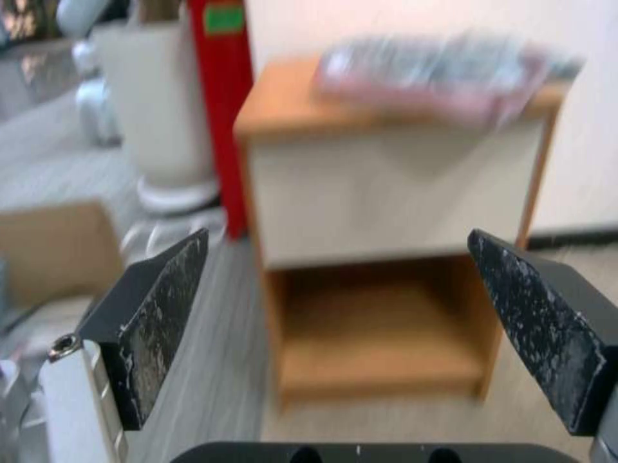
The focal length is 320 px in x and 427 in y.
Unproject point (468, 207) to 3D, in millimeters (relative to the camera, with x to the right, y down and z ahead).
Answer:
(211, -25, 416)

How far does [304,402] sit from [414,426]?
20.6 centimetres

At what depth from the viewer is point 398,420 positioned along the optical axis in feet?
1.917

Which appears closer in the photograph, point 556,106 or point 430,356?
point 556,106

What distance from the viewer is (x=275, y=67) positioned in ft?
1.920

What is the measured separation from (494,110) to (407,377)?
15.39 inches

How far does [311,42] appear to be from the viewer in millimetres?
657

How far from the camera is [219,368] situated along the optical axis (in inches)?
27.29

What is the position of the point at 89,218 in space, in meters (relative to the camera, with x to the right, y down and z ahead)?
(-0.556, -0.025, 0.791)

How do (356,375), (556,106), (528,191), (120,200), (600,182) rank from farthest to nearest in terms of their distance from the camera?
(120,200) → (600,182) → (356,375) → (528,191) → (556,106)

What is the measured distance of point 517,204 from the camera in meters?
0.414

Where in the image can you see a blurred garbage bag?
[438,74]

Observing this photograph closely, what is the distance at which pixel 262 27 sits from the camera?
0.648m

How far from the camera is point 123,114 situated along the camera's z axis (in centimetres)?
96.5

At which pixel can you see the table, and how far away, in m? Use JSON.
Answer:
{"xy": [386, 187], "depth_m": 0.404}

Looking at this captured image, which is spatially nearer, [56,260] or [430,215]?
[430,215]

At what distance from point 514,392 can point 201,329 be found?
0.688 metres

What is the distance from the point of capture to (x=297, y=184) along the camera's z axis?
0.401 meters

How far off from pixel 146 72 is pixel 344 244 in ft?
2.537
